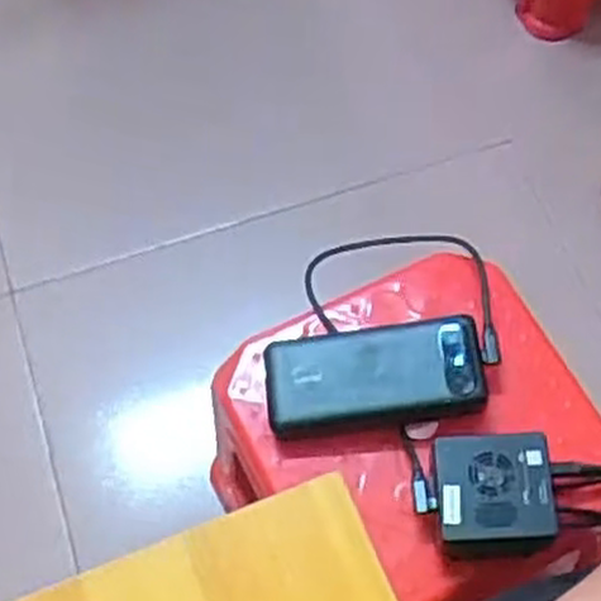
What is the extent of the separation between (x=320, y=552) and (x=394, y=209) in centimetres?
70.0

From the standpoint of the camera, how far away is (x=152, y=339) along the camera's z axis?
1087mm

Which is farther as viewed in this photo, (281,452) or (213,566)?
(281,452)

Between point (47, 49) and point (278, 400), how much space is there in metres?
0.76

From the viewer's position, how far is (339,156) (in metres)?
1.43

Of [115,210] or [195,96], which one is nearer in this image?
[195,96]

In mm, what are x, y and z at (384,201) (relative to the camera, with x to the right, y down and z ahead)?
(95, -109, 1062)

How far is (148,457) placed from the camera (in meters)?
1.13

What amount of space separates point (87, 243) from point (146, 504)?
512 millimetres

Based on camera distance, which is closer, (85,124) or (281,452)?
(281,452)

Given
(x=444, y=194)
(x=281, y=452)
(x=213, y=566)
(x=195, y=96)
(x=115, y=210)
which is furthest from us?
(x=115, y=210)

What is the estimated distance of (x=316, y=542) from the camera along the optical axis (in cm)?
41.0

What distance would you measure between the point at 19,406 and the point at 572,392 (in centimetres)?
64.4

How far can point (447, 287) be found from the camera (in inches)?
28.22

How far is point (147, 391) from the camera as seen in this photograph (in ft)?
3.62

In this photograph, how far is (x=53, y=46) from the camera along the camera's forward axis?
4.056ft

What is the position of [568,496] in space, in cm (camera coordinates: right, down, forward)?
(18.5, 13.6, 62.9)

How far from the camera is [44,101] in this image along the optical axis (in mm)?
1318

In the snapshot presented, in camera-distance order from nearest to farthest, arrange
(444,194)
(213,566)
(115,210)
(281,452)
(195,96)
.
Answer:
1. (213,566)
2. (281,452)
3. (444,194)
4. (195,96)
5. (115,210)

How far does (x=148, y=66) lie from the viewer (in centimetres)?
127.1

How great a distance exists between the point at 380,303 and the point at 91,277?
0.43 m

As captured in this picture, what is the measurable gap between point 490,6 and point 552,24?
0.09 metres

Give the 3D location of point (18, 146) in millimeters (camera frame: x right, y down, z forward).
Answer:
(-390, -211, 1369)
